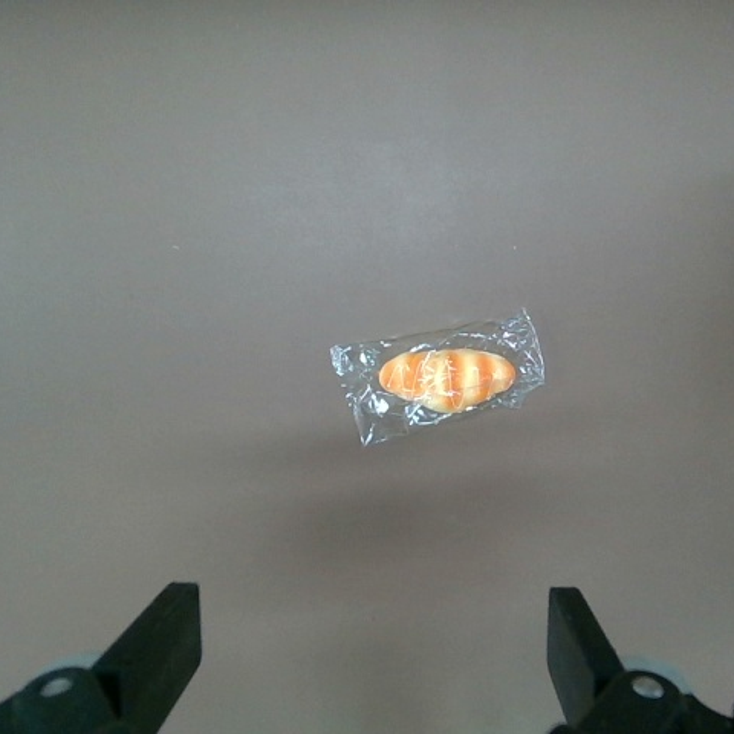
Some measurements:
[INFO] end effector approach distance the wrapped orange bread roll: 42.8 cm
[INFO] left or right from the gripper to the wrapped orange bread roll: right
